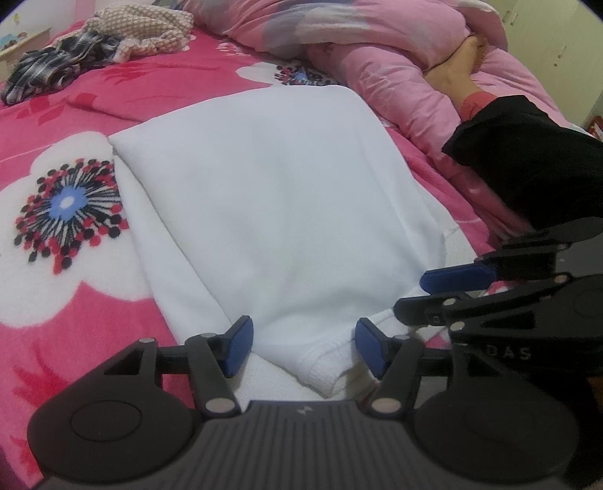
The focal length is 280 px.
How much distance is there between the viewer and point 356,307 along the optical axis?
0.17 meters

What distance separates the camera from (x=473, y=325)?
9.9cm

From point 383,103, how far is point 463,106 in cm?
12.3

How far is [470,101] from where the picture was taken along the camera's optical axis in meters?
0.30

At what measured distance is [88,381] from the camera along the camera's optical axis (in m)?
0.06

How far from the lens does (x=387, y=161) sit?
226mm

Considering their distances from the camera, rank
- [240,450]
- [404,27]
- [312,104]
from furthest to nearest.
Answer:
1. [404,27]
2. [312,104]
3. [240,450]

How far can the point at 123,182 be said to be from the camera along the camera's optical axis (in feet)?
0.60

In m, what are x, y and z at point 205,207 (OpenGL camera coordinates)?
(-0.061, 0.031, -0.166)

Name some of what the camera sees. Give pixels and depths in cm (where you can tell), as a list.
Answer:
- pink flowered blanket [75,113]
- white garment [271,196]: 17.8 cm
- pink quilt [377,38]: 34.3 cm

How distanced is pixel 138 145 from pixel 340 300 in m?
0.19

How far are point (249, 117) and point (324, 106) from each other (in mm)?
76

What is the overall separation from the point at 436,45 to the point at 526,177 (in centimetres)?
30.3

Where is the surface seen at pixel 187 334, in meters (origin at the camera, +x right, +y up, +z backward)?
(-0.060, -0.040, -0.133)

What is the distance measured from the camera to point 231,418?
5.7 cm

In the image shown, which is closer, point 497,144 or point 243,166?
point 243,166

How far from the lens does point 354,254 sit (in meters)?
0.17

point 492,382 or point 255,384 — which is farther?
point 255,384
